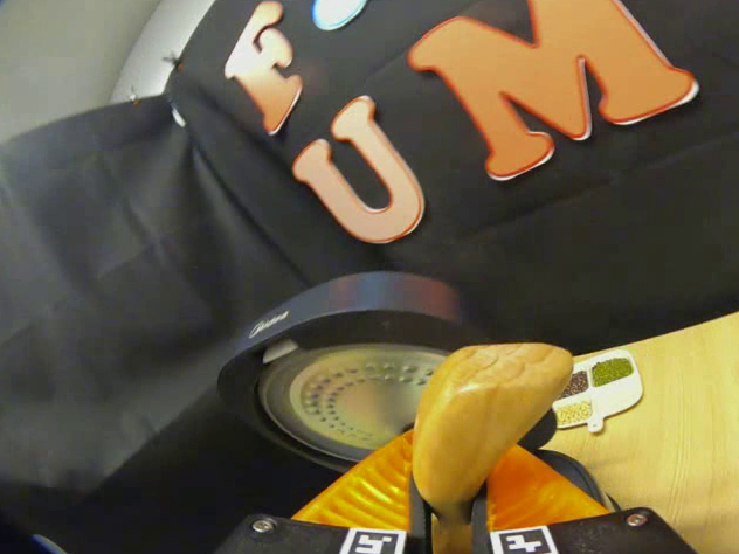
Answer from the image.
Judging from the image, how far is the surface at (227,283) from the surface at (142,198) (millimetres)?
355
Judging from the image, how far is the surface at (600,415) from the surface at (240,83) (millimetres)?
1067
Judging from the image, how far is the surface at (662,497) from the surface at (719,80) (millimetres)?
610
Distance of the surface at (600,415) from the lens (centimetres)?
42.8
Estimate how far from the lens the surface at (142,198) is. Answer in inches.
32.5
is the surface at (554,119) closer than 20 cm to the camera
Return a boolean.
false
